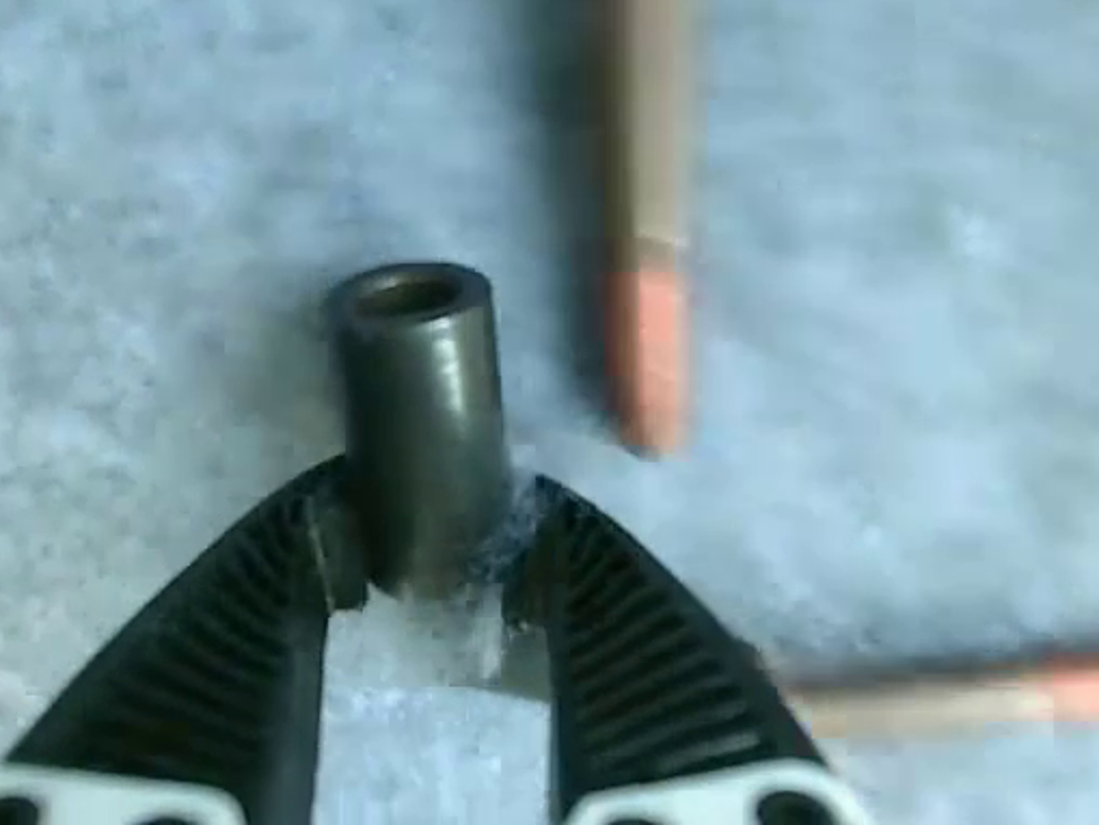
Tip to tip, the sleeve measures about 4 cm.
The depth of the bolt is 9 cm.
